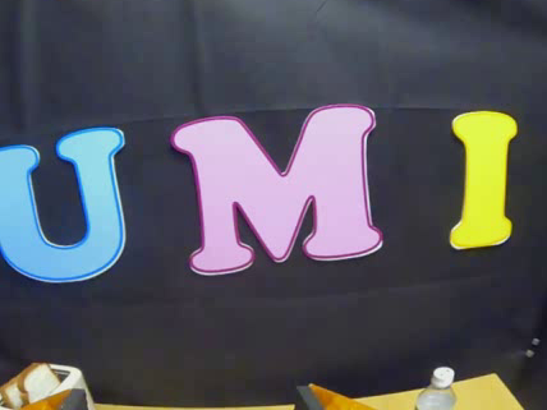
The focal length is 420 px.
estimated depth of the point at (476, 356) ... 34 inches
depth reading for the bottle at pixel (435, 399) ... 19 inches
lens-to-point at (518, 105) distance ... 31 inches
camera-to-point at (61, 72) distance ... 27 inches
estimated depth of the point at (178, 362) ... 31 inches
